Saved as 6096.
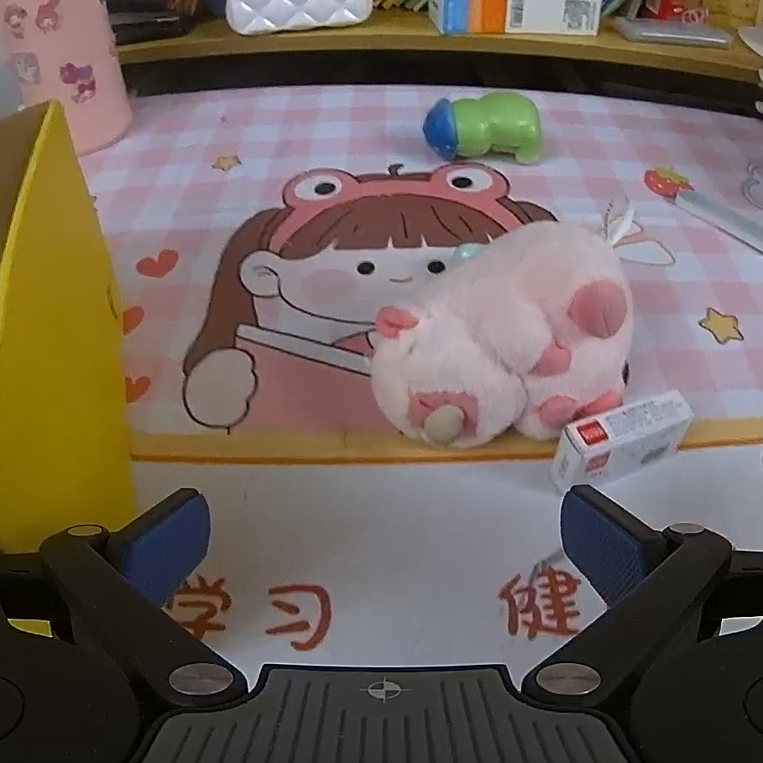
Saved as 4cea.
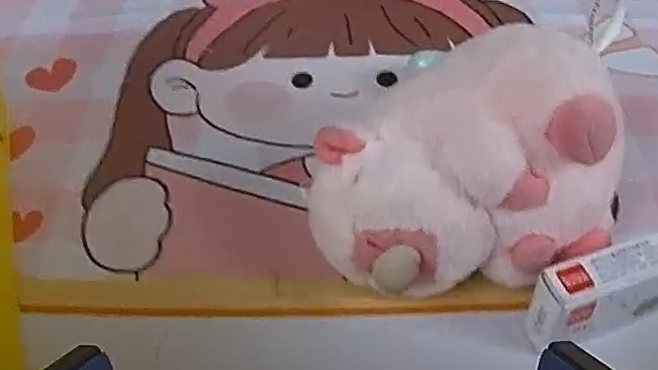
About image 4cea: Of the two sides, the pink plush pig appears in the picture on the right.
